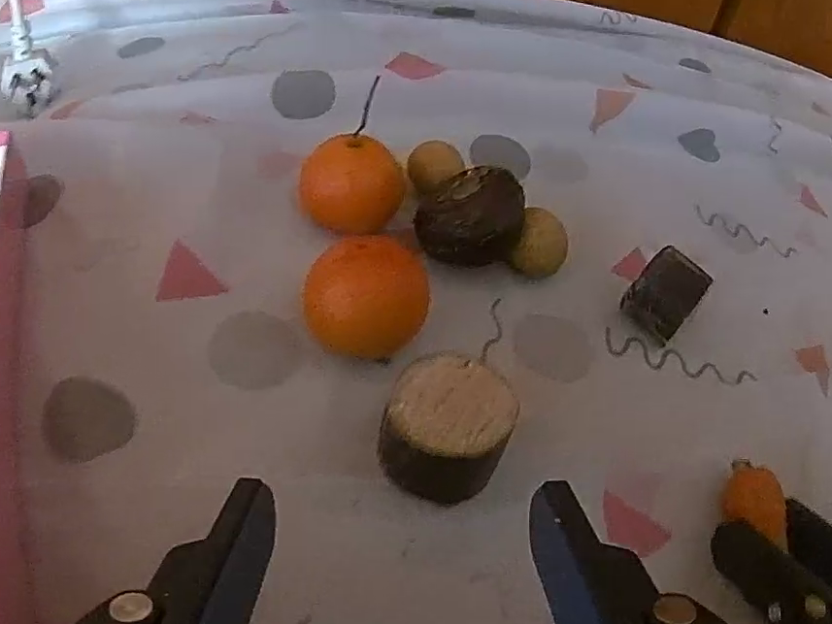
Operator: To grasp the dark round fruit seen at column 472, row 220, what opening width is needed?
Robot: 4.1 cm
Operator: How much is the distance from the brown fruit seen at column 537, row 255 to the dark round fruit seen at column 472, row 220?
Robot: 3.0 cm
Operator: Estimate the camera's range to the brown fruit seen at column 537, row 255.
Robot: 22.1 cm
